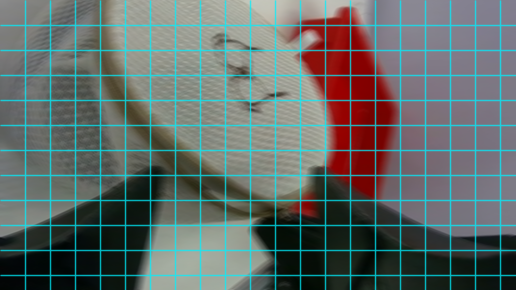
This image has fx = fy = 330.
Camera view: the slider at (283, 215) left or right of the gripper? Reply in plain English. Right, no doubt.
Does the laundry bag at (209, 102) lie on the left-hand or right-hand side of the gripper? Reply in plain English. Looks like left.
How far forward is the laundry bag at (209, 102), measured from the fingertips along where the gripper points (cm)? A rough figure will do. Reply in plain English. Something like 3cm.
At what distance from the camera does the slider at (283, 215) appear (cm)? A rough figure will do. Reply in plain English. 17cm, roughly.
